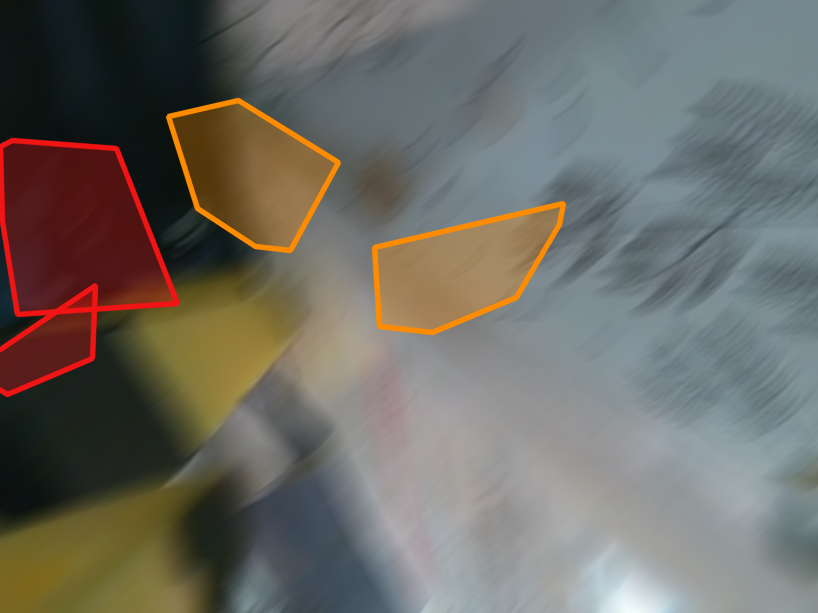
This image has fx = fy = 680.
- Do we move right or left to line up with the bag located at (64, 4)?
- left
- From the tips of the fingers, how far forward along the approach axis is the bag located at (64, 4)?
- 12.7 cm
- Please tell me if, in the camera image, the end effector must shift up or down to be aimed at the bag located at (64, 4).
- up
